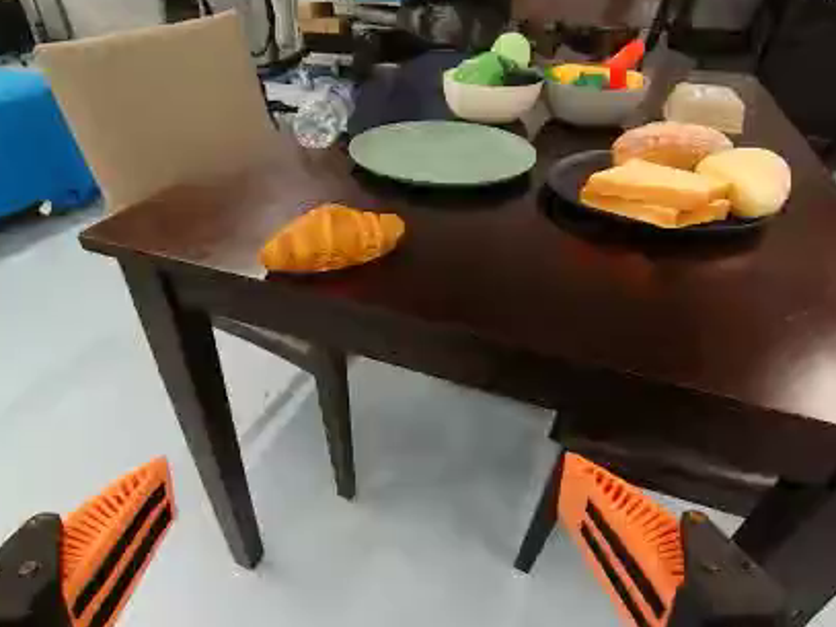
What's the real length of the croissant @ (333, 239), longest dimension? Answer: 13 centimetres.
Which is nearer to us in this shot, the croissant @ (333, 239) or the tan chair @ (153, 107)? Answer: The croissant.
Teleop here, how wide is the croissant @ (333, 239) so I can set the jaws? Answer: 6 centimetres.
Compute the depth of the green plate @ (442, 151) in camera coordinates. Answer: 71 centimetres.
